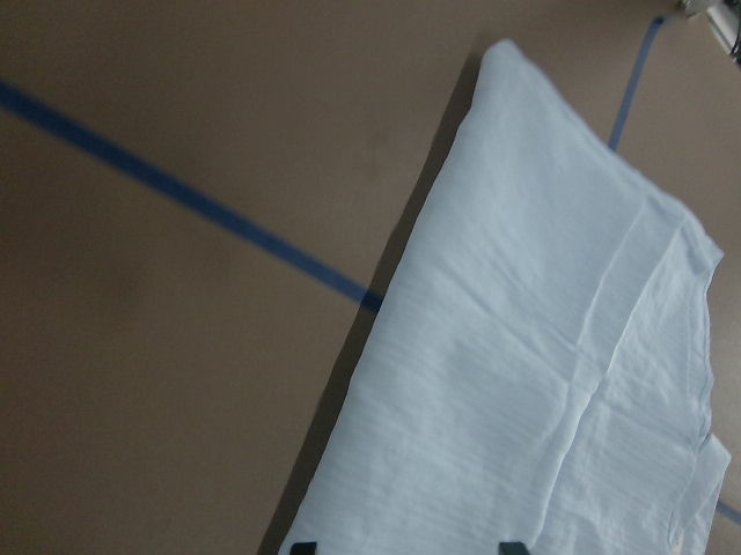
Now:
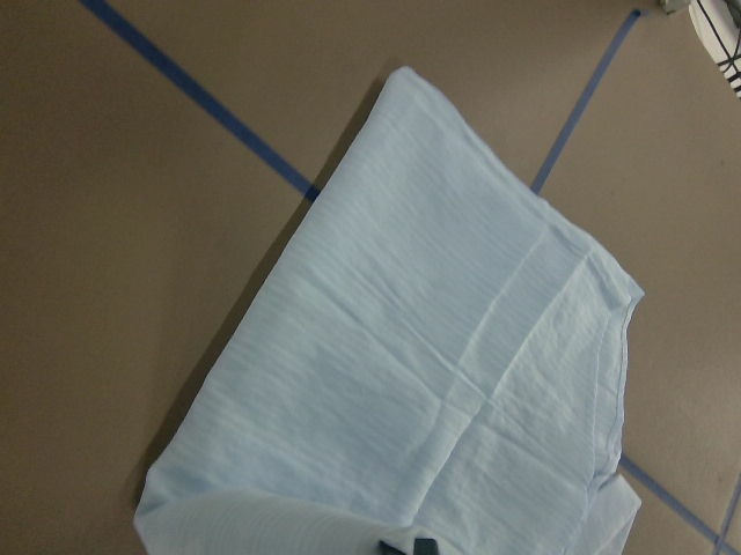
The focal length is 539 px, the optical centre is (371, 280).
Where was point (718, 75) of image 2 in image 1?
[736, 75]
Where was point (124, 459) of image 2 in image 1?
out of view
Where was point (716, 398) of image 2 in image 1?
out of view
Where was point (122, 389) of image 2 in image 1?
out of view
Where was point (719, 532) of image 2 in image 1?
out of view
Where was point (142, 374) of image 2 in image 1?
out of view
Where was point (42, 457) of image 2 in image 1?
out of view
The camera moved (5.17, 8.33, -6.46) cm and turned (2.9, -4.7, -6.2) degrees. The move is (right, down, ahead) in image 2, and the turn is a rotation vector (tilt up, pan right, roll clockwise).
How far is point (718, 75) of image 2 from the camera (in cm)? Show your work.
Same point in image 1: (736, 75)
Lens distortion: small
With the camera's turn undone = (736, 75) rotated by (-2.9, 4.7, 6.2) degrees = (818, 138)
Disparity in x = 818 - 718 = 100 px
Pixels from centre = 818 - 371 = 447 px
Depth = (focal length * move right - pixels from centre * move ahead) / disparity = (539 * 5.17 - 447 * (-6.46)) / 100 = (2786.63 - (-2887.62)) / 100 = 5674.25 / 100 = 56.7 cm
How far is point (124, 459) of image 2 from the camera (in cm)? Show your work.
Same point in image 1: out of view, so can't triangulate
Estimated depth ≈ 29.8 cm
